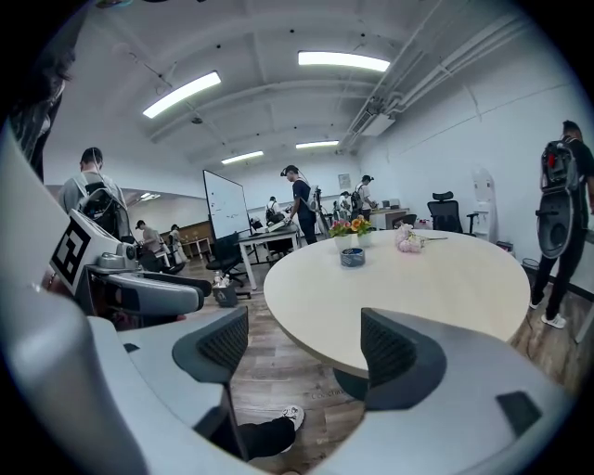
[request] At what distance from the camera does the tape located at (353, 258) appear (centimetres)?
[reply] The camera is 46.7cm from the tape located at (353, 258).
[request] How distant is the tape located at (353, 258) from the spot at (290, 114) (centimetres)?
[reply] That's roughly 405.9cm.
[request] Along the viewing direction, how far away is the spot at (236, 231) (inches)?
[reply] Looks like 86.4in.
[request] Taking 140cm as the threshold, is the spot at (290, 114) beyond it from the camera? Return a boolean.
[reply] true
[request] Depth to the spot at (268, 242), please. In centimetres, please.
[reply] The spot at (268, 242) sits about 274.7cm away.
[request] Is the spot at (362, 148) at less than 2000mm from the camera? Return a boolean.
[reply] false
